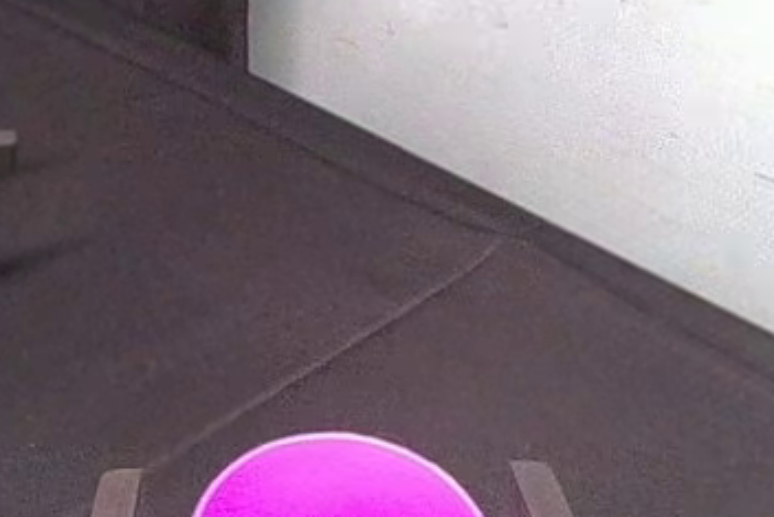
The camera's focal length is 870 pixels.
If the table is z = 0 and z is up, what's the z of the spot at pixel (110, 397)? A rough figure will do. Approx. 0 millimetres.
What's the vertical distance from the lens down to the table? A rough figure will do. Approx. 254 millimetres.
